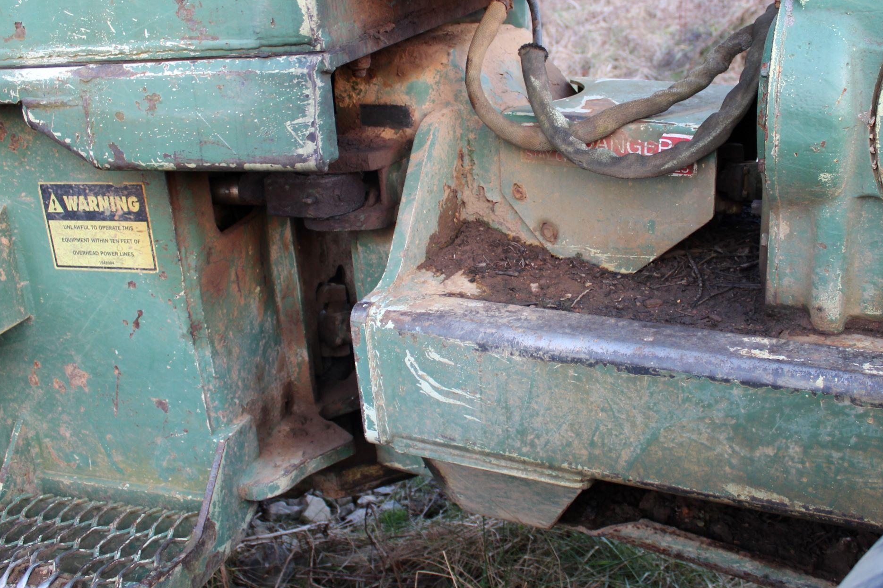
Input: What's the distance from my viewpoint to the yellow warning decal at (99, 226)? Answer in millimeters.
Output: 1685
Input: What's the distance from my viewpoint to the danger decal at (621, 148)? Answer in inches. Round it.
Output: 65
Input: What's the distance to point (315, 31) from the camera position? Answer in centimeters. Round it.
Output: 146
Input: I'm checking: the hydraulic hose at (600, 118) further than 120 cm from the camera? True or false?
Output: true
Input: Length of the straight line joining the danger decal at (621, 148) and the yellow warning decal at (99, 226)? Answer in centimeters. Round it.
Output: 72
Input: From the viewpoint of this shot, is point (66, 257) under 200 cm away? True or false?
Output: true
